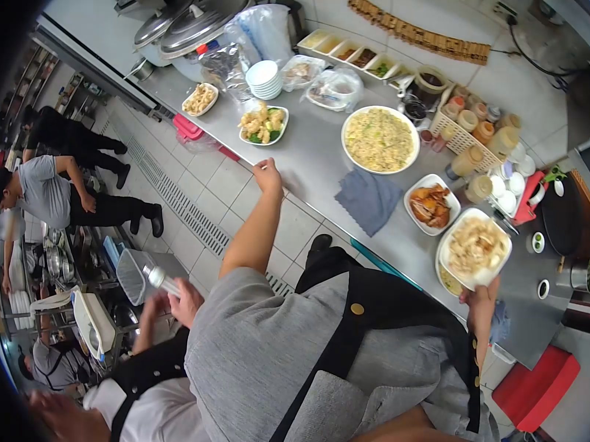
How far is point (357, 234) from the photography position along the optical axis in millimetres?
624

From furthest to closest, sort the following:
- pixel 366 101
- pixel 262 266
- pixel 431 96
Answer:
pixel 366 101
pixel 431 96
pixel 262 266

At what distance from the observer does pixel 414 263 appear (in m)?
0.606

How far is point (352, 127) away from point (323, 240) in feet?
2.767

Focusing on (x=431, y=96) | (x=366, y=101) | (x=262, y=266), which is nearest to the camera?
(x=262, y=266)

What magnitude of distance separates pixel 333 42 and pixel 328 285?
2.805 feet

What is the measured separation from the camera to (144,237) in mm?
1813

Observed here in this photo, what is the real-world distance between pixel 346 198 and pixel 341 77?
403 mm

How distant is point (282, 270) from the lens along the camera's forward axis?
147.1cm

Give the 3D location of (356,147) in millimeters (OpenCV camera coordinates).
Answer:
(175, -214, 619)

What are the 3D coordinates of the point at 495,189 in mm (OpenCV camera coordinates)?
(622, -102, 498)

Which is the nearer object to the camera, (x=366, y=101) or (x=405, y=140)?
(x=405, y=140)

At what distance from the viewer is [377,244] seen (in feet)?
2.023

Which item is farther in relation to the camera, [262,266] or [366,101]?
[366,101]

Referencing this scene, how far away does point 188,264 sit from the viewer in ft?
5.472

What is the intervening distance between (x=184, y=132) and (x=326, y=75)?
35.54 inches

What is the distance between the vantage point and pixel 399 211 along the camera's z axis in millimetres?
605

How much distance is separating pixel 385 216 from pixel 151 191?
2062 millimetres

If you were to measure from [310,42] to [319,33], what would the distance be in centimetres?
7.3

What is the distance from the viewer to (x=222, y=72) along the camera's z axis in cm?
61.9

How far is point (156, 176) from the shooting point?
1873mm

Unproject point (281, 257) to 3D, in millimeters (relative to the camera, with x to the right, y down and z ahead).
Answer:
(-89, 239, 1485)

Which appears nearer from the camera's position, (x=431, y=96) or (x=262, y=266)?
(x=262, y=266)
